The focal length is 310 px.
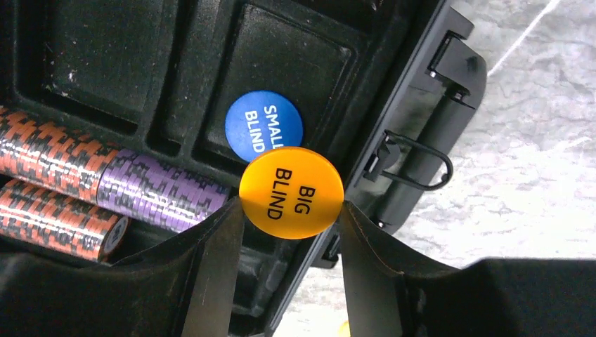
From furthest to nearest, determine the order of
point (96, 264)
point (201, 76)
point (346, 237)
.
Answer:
point (96, 264)
point (201, 76)
point (346, 237)

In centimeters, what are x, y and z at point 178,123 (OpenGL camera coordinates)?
(-7.7, 2.7, -18.8)

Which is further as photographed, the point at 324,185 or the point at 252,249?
the point at 252,249

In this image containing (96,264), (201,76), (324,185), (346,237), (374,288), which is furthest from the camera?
(96,264)

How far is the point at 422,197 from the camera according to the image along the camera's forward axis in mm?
218

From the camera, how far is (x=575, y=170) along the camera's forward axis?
8.12 inches

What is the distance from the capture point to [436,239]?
232mm

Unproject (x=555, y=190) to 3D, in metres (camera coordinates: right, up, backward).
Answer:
(0.178, -0.017, -0.213)

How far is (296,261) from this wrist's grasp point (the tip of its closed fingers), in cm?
5.3

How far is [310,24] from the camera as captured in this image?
0.527ft

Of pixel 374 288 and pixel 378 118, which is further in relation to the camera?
pixel 378 118

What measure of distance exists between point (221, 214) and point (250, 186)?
0.81 inches

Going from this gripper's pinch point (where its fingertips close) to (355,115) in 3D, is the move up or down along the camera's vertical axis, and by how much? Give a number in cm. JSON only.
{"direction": "up", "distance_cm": 4.4}

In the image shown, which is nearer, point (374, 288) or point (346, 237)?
point (374, 288)

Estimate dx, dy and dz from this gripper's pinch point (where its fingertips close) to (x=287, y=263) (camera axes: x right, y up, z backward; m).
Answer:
(-0.005, -0.042, -0.042)

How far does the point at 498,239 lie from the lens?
0.23 metres

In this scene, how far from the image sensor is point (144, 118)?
17.7 cm

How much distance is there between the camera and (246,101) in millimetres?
178

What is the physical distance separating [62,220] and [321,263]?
0.526 feet

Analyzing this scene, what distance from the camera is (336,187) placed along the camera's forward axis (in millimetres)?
133

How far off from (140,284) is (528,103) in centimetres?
22.5

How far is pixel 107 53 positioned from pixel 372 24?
15.1 cm

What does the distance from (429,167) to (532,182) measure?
0.09m

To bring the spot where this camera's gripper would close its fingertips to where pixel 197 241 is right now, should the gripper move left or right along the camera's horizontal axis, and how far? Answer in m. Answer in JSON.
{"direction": "left", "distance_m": 0.026}

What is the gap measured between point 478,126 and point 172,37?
0.626 feet

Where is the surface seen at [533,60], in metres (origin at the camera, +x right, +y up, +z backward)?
(0.136, 0.063, -0.178)

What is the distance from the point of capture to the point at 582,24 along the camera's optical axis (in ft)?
0.56
